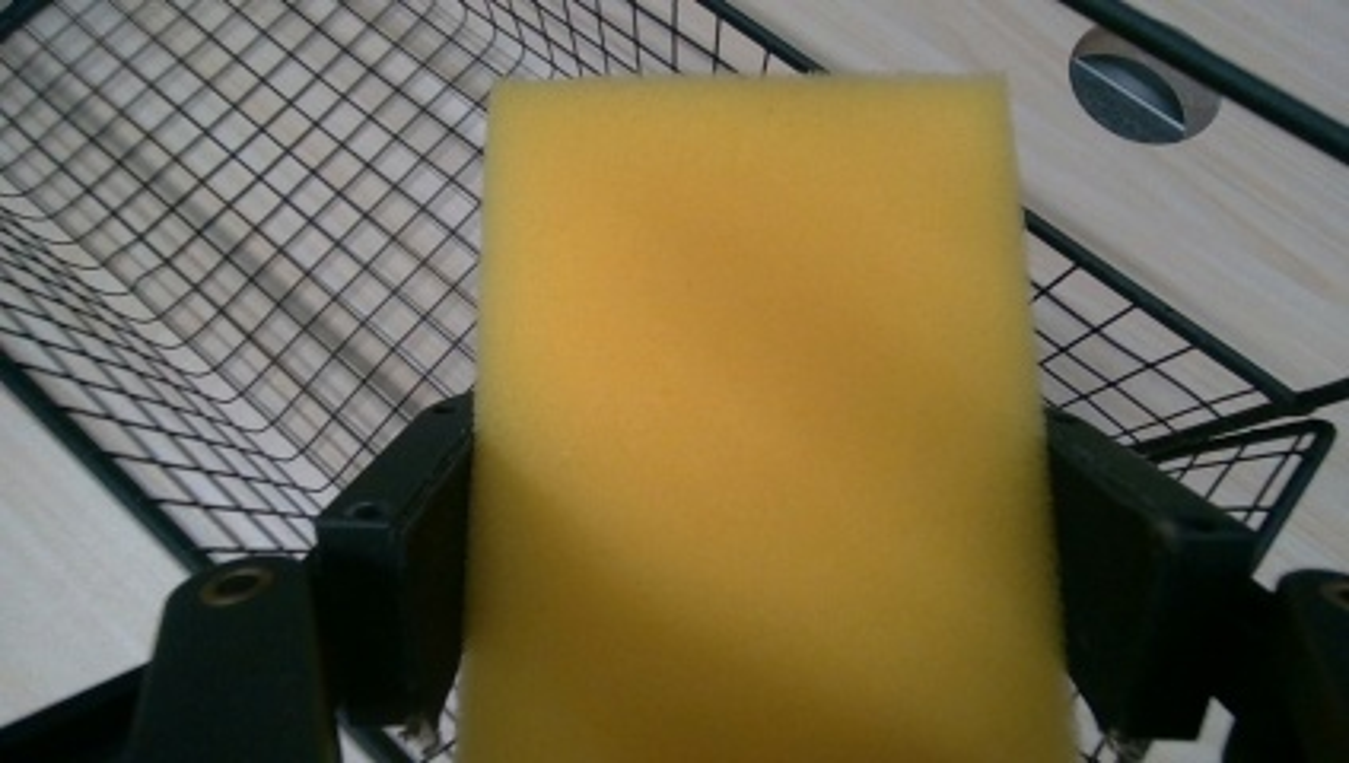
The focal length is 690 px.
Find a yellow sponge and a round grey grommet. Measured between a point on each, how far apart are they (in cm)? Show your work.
Yellow sponge: at (749, 414), depth ≈ 8.2 cm
Round grey grommet: at (1143, 84), depth ≈ 23.6 cm
Difference in the image plane ≈ 18.7 cm
Depth difference = 23.6 - 8.2 = 15.4 cm
Straight-line distance = √(difference in the image plane² + depth difference²) = √(18.7² + 15.4²) = 24.2 cm
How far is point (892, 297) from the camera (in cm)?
8.5
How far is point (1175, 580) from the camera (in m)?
0.064
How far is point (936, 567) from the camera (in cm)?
7.9
